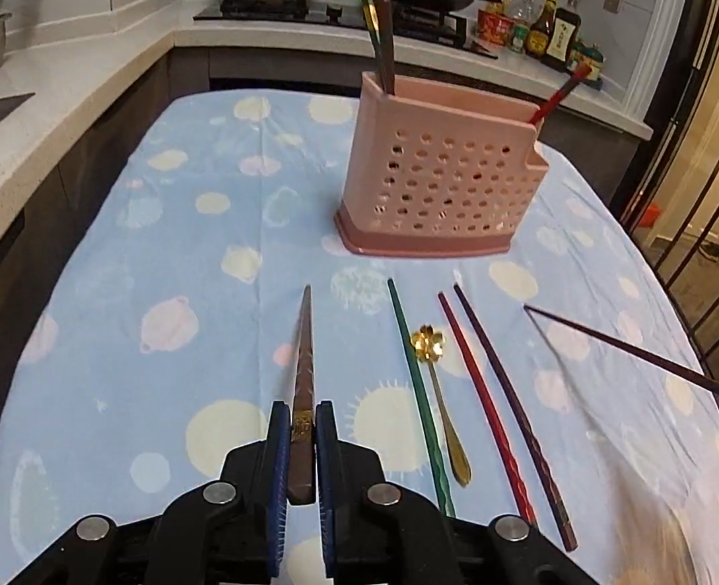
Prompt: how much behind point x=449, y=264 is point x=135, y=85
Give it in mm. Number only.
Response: 173

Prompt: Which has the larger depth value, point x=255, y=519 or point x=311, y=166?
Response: point x=311, y=166

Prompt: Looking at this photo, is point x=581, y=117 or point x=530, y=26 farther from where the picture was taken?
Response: point x=530, y=26

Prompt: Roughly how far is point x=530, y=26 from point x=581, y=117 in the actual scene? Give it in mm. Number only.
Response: 464

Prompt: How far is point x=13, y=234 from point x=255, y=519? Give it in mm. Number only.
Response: 384

